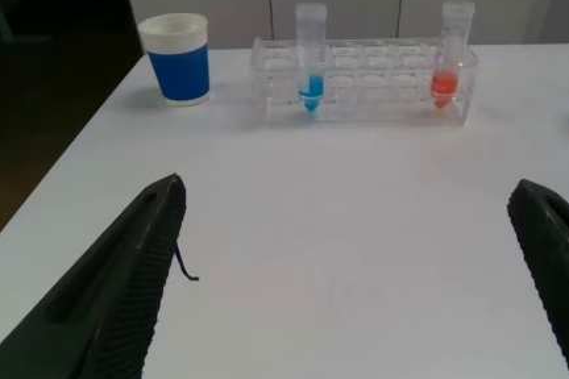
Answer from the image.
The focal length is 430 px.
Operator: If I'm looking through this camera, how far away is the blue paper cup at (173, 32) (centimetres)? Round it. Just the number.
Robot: 51
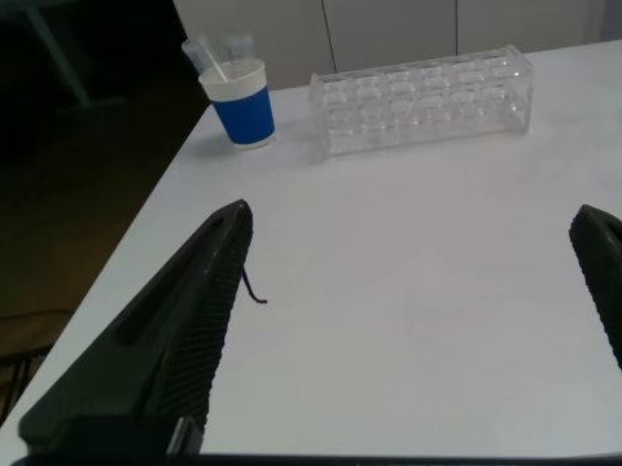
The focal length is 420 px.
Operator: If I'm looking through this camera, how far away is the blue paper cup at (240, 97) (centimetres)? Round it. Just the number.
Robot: 48
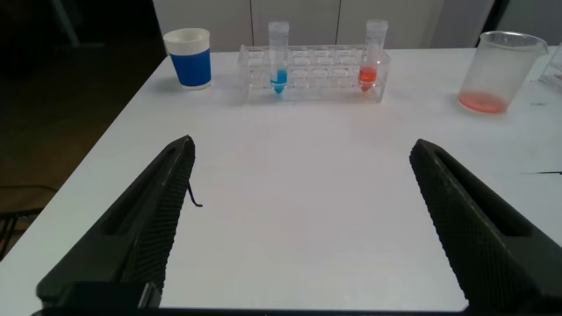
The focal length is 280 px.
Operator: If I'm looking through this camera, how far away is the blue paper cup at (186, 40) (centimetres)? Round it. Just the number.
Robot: 51
